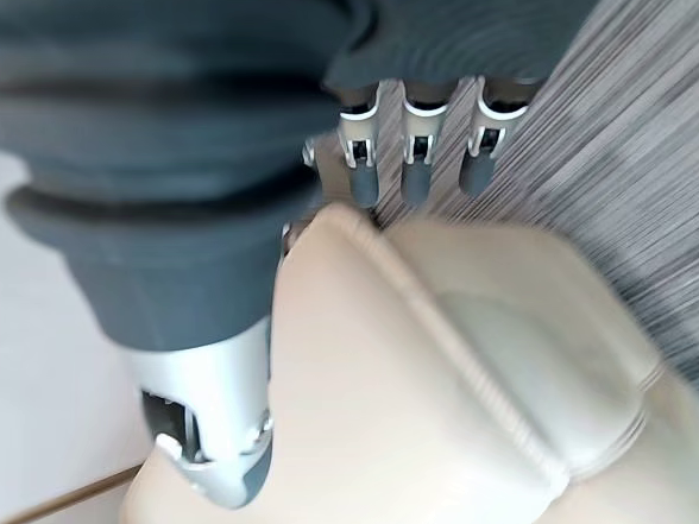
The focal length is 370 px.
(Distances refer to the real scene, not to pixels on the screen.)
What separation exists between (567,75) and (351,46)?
63.4cm

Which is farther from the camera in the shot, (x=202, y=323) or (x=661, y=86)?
(x=661, y=86)

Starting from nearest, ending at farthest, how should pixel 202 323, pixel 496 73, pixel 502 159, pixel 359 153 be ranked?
pixel 202 323 → pixel 496 73 → pixel 359 153 → pixel 502 159

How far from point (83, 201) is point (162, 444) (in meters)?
0.052

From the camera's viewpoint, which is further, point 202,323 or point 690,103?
point 690,103

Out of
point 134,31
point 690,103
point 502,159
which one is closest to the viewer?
point 134,31

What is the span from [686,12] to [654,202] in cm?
23.4

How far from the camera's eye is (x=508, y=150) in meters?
0.625

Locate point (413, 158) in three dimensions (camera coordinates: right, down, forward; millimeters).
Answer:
(28, -45, 168)

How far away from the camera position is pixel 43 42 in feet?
0.126

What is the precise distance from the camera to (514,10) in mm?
62

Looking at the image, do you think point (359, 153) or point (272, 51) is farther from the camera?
point (359, 153)

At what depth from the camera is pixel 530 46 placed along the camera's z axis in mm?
72

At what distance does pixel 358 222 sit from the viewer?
0.316 meters

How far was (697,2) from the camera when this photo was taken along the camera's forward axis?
46.2 centimetres

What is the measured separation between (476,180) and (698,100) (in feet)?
1.655

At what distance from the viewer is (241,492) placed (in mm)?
90

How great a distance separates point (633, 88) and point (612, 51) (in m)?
0.059

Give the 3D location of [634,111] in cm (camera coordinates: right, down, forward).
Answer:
(38.2, -20.2, 51.7)

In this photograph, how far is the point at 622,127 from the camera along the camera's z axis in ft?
1.723

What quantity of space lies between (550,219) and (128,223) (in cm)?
64.2

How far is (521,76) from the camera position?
8.2cm

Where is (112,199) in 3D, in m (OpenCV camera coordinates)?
(-0.031, -0.008, 0.048)
